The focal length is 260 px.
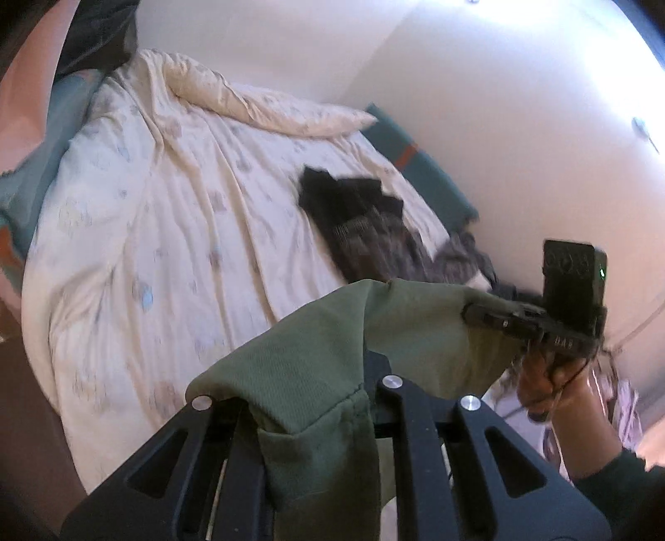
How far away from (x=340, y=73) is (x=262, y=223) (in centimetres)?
143.6

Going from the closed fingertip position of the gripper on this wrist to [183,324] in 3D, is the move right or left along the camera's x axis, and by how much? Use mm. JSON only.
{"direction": "left", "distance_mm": 221}

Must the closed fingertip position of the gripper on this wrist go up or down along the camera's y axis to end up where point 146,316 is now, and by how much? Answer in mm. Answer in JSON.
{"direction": "down", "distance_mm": 34}

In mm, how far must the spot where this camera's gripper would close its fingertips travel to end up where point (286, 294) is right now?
349

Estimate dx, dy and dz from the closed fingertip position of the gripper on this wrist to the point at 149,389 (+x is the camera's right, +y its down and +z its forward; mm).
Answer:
(-239, 122, 107)

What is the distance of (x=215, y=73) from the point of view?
65.7 cm

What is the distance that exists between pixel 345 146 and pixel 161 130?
0.763 meters

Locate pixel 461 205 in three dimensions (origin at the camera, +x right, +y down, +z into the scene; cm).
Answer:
(59.6, -29.1, 106.4)

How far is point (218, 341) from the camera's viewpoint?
343 millimetres

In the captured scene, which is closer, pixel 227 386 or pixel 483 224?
pixel 227 386

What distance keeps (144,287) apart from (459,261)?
37.82 inches

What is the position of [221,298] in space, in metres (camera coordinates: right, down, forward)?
(-0.183, 0.049, 0.386)

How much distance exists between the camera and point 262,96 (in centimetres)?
79.6

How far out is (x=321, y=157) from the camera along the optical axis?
34.54 inches

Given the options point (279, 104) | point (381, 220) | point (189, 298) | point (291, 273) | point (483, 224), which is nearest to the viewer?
point (189, 298)

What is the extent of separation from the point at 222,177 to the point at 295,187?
0.199m

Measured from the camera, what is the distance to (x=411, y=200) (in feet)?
3.216

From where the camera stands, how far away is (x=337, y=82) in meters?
1.382

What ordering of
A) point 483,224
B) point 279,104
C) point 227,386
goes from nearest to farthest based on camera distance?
1. point 227,386
2. point 279,104
3. point 483,224

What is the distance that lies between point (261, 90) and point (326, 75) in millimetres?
704

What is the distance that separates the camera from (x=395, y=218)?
2.052 feet

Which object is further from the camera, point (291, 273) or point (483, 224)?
point (483, 224)

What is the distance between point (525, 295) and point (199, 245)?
123.7cm

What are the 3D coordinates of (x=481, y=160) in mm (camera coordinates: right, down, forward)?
(711, -520, 1009)

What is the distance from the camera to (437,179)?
112.3 cm

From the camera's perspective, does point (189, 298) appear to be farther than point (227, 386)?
Yes

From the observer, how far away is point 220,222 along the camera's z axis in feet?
1.538
